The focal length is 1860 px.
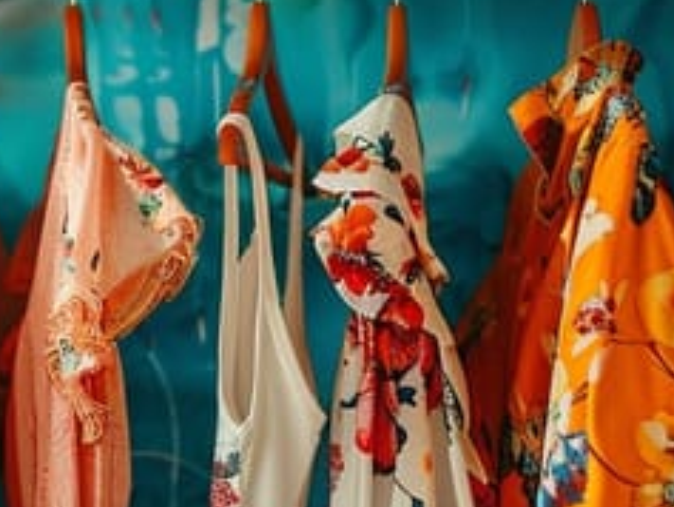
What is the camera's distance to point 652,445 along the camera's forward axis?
1249mm

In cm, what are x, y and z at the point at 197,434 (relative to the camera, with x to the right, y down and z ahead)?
(-12, 16, 164)

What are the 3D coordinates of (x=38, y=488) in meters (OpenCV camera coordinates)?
(-0.22, 0.18, 1.38)

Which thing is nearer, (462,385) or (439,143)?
(462,385)

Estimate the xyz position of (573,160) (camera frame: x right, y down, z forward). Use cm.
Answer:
(16, -6, 138)

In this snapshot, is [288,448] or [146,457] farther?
[146,457]

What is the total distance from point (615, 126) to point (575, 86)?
7 cm

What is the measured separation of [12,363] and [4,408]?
56 mm

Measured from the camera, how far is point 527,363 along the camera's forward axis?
144 cm

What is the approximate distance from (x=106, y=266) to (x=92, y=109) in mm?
127

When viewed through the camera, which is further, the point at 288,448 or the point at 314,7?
the point at 314,7

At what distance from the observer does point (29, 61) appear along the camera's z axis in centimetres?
162

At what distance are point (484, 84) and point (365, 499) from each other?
470 mm

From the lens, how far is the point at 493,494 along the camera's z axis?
139 centimetres

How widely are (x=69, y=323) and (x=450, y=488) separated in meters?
0.30

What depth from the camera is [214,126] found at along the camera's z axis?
1.64 metres

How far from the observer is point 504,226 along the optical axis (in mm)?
1647

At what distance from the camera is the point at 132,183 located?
1354mm

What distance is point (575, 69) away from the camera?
4.56ft

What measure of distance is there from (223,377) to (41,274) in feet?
0.55

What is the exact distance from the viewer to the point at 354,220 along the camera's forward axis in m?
1.32
